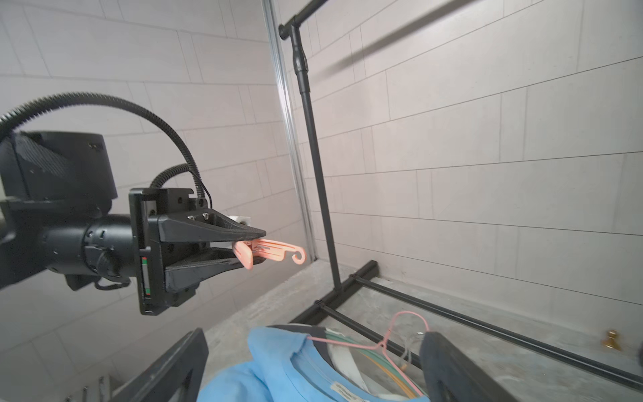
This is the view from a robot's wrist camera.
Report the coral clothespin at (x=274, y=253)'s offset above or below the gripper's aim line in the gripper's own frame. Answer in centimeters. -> Down: 3.2cm
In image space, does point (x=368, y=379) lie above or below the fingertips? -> Below
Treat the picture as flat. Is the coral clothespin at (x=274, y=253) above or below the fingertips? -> Above
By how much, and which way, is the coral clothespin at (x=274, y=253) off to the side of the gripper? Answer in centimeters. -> Left: 3.4cm
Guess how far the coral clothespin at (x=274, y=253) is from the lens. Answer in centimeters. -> 20.1cm
